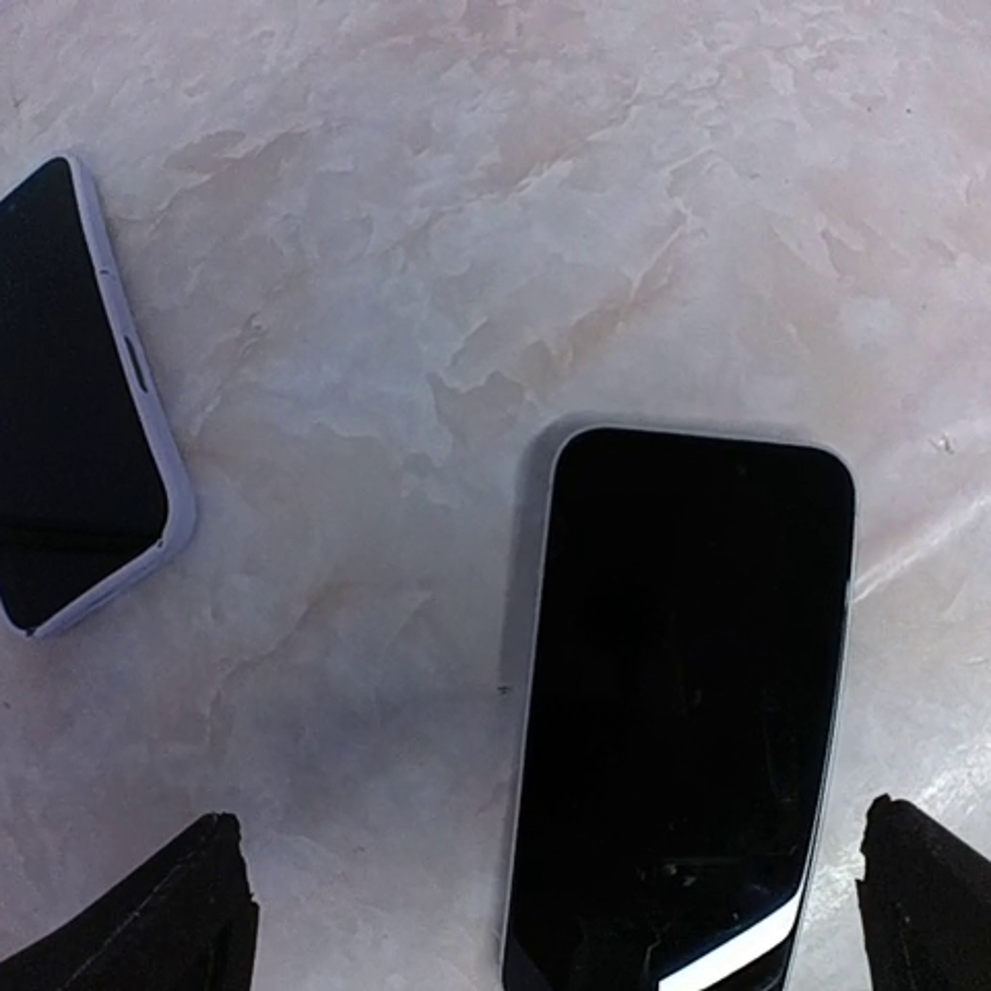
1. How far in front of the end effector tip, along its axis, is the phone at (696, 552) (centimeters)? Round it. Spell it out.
Eight centimetres
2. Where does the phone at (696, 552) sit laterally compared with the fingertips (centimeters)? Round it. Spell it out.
Right: three centimetres
